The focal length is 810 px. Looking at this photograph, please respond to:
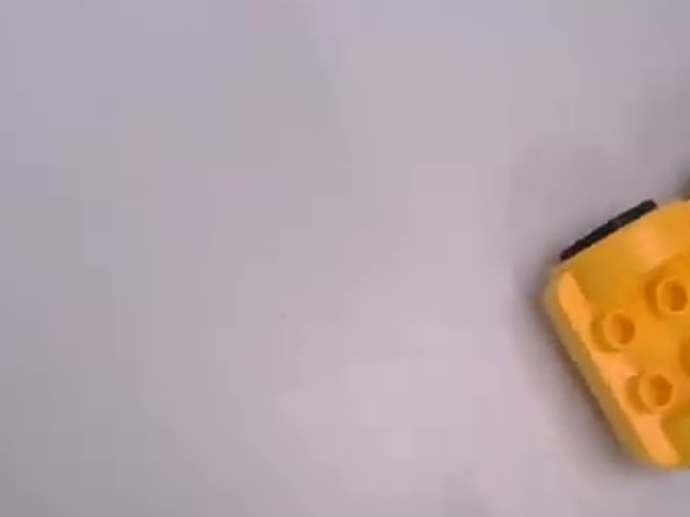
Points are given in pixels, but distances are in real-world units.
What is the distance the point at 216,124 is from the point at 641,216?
0.337 feet

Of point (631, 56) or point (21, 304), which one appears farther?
point (631, 56)

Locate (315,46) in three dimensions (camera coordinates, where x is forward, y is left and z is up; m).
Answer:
(0.207, 0.007, 0.052)

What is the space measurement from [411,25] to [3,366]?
5.03 inches

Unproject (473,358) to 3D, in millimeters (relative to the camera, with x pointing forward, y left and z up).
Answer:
(191, -31, -24)

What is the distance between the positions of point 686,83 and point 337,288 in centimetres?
11.6

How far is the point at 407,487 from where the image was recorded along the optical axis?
7.11 inches

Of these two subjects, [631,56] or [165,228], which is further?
[631,56]

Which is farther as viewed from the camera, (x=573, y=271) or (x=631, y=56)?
(x=631, y=56)

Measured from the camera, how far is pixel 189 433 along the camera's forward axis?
0.583ft

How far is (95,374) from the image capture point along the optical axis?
178 millimetres

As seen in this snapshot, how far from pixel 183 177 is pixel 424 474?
89 millimetres

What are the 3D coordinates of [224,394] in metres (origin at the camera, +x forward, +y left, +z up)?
(0.181, 0.027, -0.031)

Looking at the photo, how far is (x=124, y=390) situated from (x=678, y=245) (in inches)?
5.04

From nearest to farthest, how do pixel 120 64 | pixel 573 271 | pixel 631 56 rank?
pixel 573 271 → pixel 120 64 → pixel 631 56

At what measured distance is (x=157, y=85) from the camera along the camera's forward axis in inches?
7.81

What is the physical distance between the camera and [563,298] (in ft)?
0.58

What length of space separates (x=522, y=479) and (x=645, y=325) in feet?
0.15

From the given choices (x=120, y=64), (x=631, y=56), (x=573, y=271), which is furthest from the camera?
(x=631, y=56)

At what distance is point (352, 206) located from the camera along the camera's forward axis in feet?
0.65

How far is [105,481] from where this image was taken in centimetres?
17.3

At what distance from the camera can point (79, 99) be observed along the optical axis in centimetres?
19.5

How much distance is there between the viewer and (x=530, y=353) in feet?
0.64
